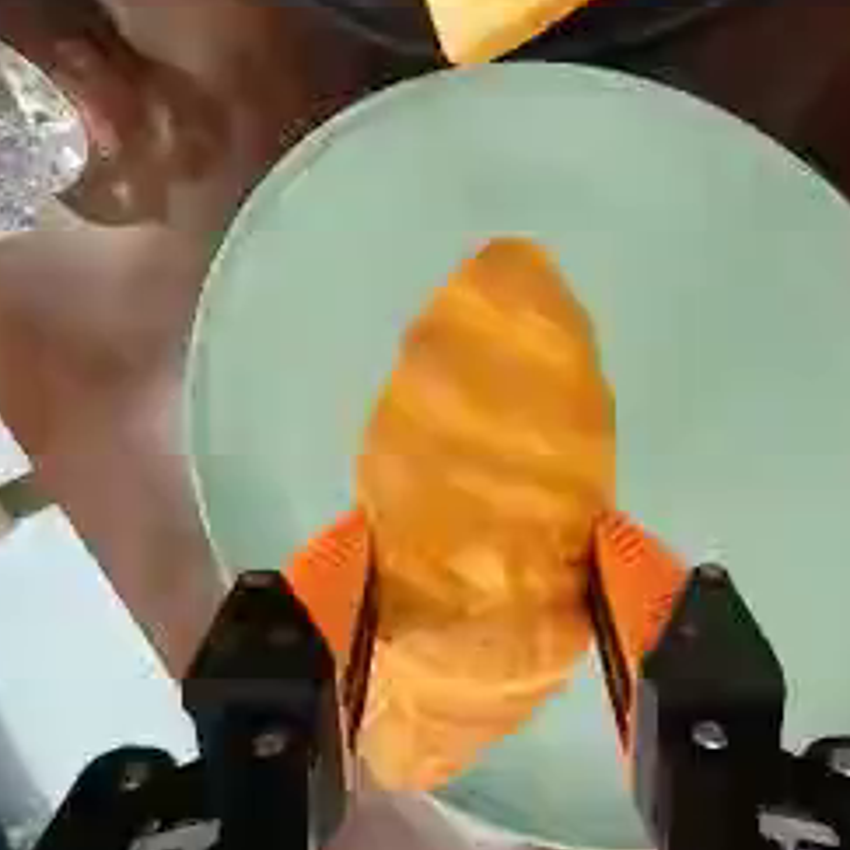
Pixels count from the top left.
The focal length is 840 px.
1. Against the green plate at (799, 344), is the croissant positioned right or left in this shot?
left
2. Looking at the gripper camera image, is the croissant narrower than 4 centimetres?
No.
